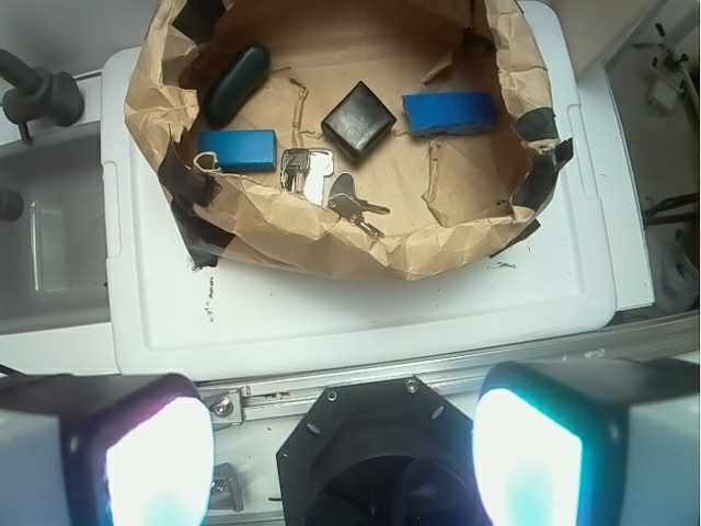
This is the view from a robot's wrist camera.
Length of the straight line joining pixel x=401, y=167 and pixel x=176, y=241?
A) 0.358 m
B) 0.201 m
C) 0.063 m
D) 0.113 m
B
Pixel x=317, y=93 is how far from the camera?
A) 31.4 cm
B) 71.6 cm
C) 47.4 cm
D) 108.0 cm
A
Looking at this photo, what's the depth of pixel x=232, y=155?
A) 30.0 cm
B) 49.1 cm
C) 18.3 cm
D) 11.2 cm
A
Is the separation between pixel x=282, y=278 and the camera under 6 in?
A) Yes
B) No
B
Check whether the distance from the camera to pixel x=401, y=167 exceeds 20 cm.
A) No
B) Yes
B
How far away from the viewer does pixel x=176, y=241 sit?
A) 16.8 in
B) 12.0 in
B
